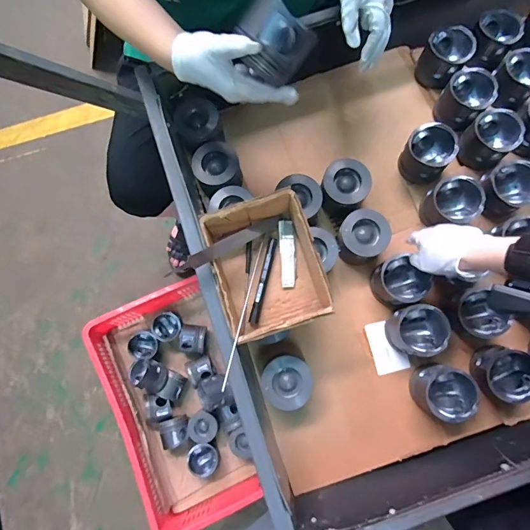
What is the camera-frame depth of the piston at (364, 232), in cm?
68.4
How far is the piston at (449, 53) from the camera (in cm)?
75.2
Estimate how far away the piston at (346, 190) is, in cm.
68.9
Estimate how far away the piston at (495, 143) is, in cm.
70.6
